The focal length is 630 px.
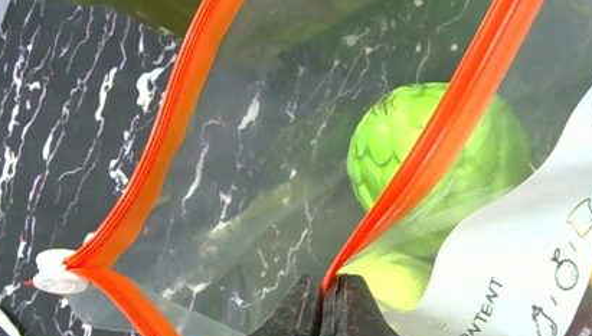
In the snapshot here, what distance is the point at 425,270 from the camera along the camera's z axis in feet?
0.480

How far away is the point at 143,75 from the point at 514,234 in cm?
48.9

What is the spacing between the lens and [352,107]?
456mm

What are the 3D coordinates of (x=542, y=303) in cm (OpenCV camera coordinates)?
(6.1, 3.3, 14.7)

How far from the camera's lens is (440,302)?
144 mm

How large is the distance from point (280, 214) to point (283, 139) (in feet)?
0.192

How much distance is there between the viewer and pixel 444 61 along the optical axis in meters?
0.423

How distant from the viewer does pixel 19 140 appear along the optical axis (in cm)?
66.4

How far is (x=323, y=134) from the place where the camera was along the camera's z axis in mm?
465

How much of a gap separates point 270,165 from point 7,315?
306mm

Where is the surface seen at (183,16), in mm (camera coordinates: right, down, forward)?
(-68, -93, 405)

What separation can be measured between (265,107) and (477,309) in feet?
1.218

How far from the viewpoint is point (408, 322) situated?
0.142m

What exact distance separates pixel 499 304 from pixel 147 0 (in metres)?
0.300

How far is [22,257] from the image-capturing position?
2.008ft

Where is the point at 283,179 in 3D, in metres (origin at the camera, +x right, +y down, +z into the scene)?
(-0.009, 0.009, 0.475)

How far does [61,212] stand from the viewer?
1.965 ft
